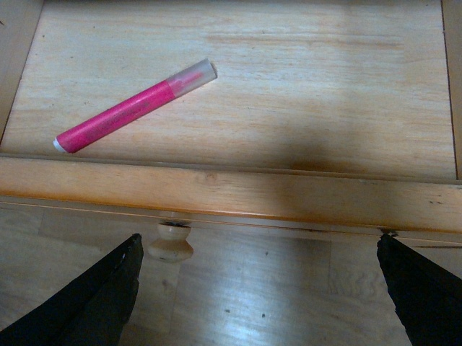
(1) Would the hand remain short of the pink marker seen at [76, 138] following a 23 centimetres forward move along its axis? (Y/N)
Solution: N
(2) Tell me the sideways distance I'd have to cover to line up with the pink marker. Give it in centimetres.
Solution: left 11.9 centimetres
